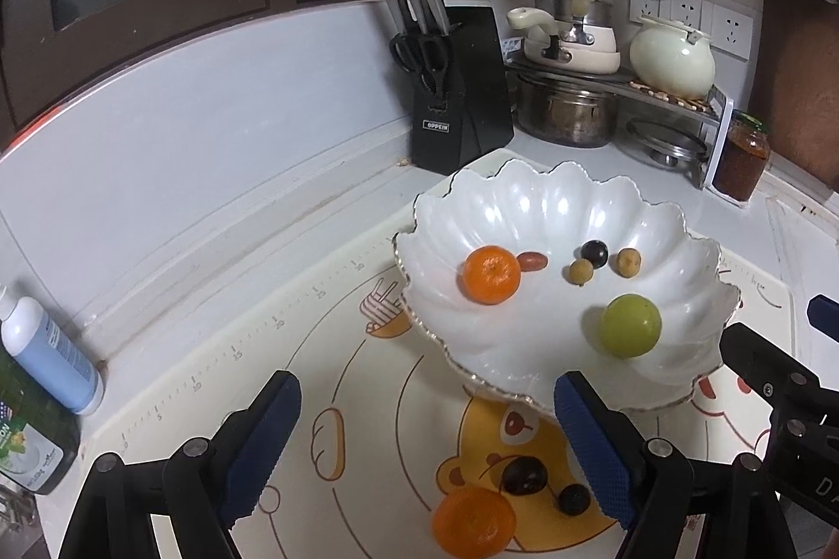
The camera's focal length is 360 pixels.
To push the tangerine at (x=490, y=273) toward the green round fruit at (x=630, y=325), which side of the tangerine at (x=490, y=273) does my hand go on, right or left, from the camera's view?
A: right
B: left
B: left

Suppose the image is rotated so its right edge becomes the top edge. Would the black knife block at (x=460, y=87) be below or above the green round fruit at (x=630, y=325)?
A: above
B: below
B: below

Which direction, right or left, would you tug the white scalloped bowl at (x=547, y=196) to get it farther from the middle of the image?
A: left
B: right
B: right

Which should a helper touch first if told to work through the objects from right to left in this photo, the black knife block at (x=460, y=87) or the dark grape at (x=594, y=252)?
A: the black knife block
B: the dark grape
B: the dark grape

Which side edge, right or left, would the white scalloped bowl at (x=547, y=196) leave the frame through if it took the shortest horizontal path out?
A: left
B: right
B: right

Which statement about distance from the camera is true: the black knife block at (x=460, y=87) is nearer or the green round fruit at (x=630, y=325) is nearer?
A: the black knife block is nearer
B: the green round fruit is nearer
B: the green round fruit is nearer

